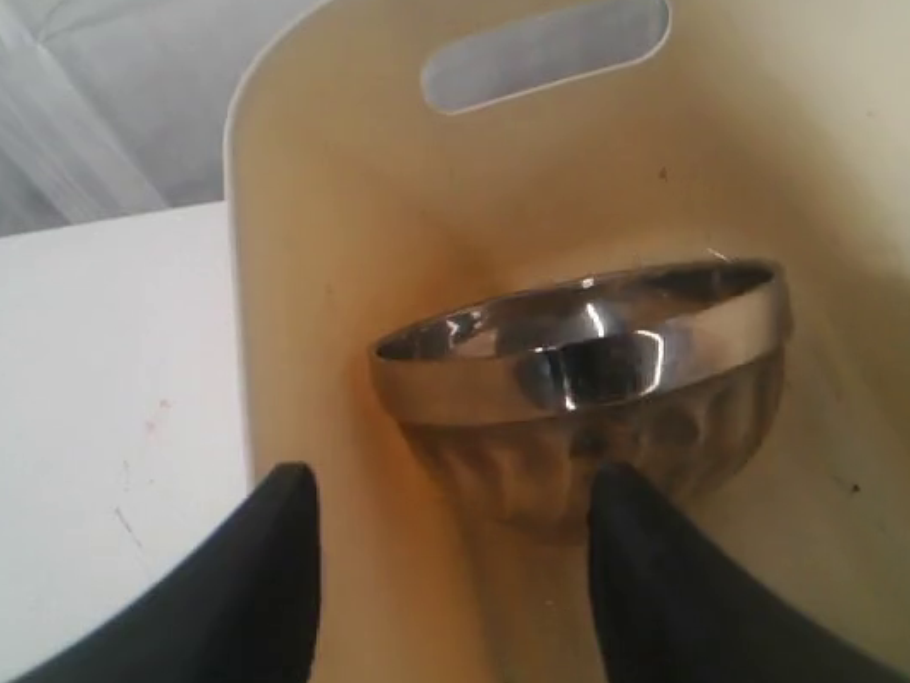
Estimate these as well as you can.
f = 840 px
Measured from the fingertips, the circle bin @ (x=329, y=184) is 15.6cm away.
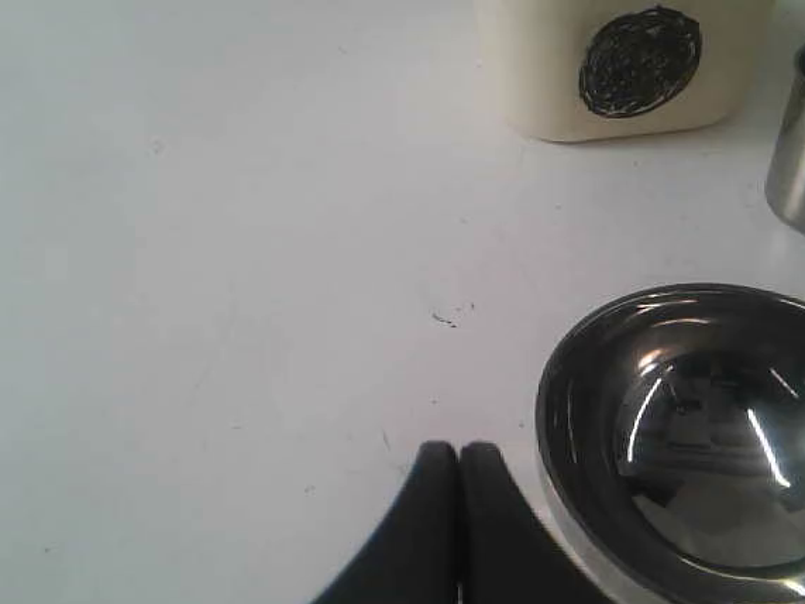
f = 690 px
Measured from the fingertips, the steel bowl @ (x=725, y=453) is 15.7cm away.
